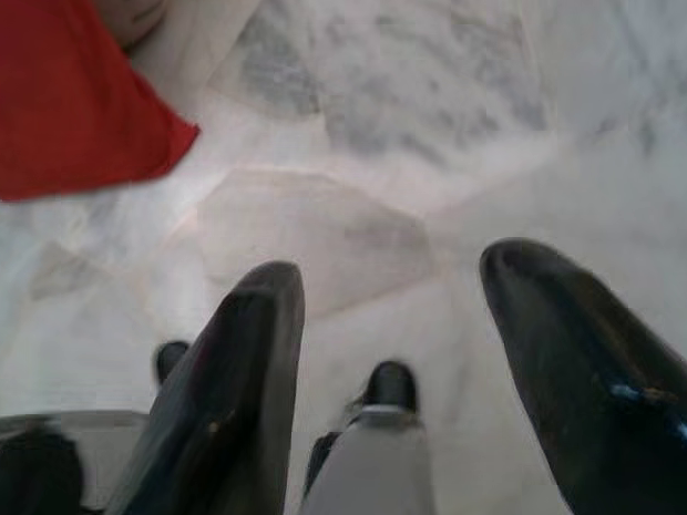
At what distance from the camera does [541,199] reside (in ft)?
2.10

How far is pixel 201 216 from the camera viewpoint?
2.276ft

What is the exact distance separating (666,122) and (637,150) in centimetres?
5.6

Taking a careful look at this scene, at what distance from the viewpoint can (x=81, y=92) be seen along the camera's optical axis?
0.55m

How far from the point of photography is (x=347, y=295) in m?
0.66

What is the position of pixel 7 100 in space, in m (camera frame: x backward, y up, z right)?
(-0.543, 0.193, -0.413)

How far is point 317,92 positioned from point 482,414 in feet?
1.76

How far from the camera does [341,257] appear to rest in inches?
26.30

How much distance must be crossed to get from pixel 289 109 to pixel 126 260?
1.148 feet

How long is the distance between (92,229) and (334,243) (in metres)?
0.39

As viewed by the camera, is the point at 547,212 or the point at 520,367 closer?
the point at 520,367

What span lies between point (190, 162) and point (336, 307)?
1.066 feet

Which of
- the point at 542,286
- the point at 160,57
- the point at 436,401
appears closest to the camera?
the point at 542,286

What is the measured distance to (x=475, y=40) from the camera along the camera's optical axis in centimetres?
66.5

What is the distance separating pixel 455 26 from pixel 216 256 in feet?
1.67

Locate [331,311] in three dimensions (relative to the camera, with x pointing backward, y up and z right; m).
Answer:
(-0.665, -0.080, -0.017)

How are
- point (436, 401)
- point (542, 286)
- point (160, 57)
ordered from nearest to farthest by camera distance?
point (542, 286) → point (436, 401) → point (160, 57)

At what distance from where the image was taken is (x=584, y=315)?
6.6cm

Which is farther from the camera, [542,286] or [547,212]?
[547,212]

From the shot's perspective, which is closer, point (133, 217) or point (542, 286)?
point (542, 286)

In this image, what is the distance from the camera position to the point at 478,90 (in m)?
0.66

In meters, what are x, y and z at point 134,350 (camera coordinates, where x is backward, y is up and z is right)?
(-0.693, -0.144, -0.324)

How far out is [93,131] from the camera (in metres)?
0.60
